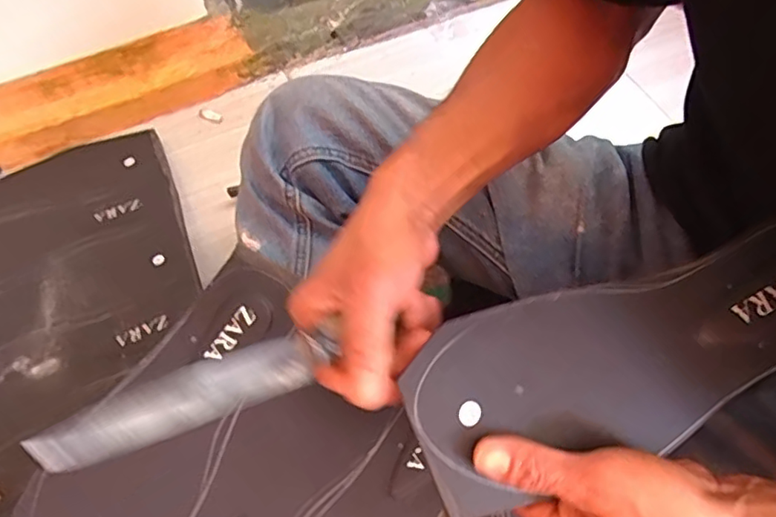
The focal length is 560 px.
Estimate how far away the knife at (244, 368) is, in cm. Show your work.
Edge pixels: (32, 460), (451, 294)
Real size across the line of sight ≈ 21.8 cm
Size in the image = √((451 − 32)² + (460 − 294)²) = 451 px
Distance = focal length × real size ÷ size in the image = 560 × 21.8 ÷ 451 = 27.1 cm
